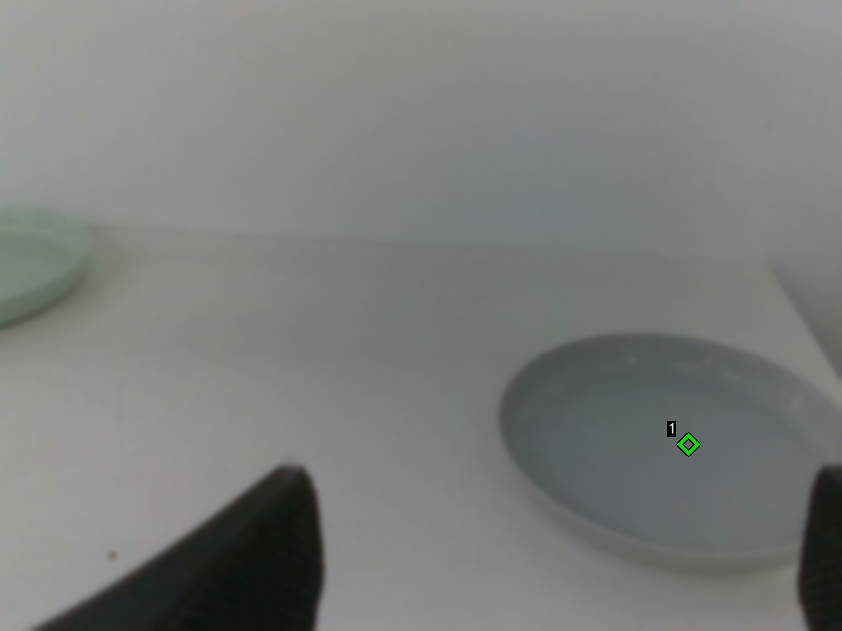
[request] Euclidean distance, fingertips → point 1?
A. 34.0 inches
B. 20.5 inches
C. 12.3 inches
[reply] C
